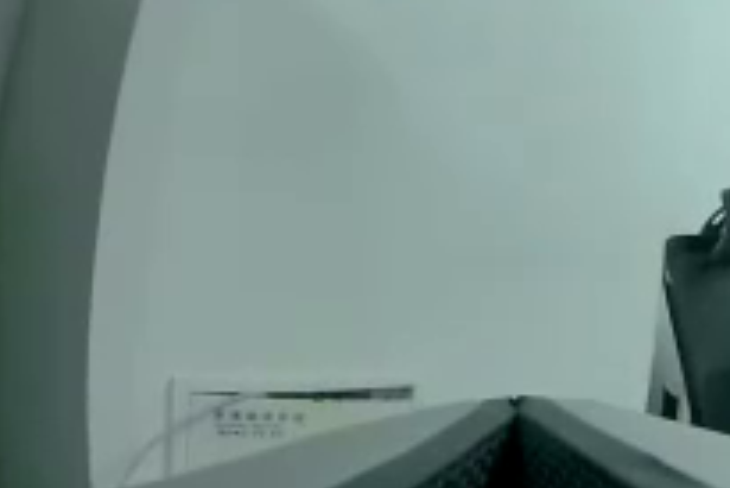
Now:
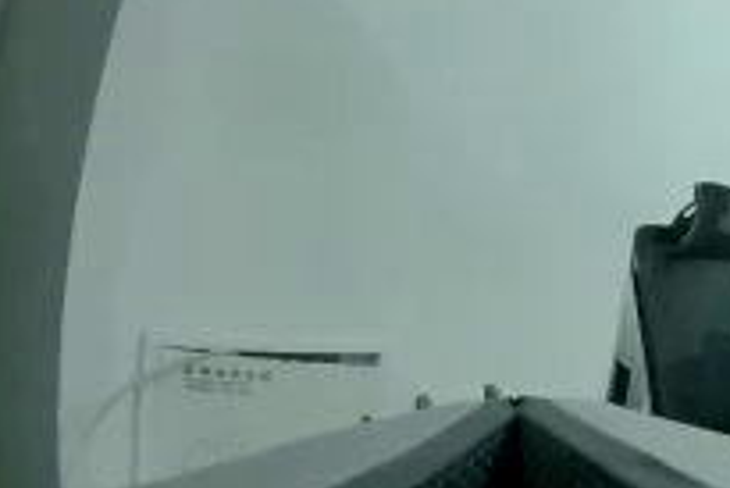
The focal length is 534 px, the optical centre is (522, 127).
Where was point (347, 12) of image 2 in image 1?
[359, 41]
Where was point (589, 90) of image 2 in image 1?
[609, 103]
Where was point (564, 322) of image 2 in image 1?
[594, 337]
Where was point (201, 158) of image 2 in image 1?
[220, 199]
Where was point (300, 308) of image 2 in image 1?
[330, 345]
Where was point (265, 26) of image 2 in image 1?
[277, 61]
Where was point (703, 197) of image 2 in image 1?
out of view
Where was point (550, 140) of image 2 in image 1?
[573, 157]
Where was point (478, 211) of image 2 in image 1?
[506, 235]
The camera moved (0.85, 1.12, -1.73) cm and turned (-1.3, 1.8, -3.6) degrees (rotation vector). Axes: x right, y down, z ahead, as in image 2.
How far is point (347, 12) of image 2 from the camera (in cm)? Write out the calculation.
Match in image 1: (359, 41)
Lens distortion: small
Without the rotation = (359, 41) rotated by (1.3, -1.8, 3.6) degrees = (346, 17)
Shift in y = 17 - 12 = 5 px, too small to triangulate
Depth: about 68.3 cm
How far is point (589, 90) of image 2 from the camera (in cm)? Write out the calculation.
Match in image 1: (609, 103)
Lens distortion: small
Without the rotation = (609, 103) rotated by (1.3, -1.8, 3.6) degrees = (594, 96)
Shift in y = 96 - 90 = 6 px, too small to triangulate
Depth: about 95.8 cm
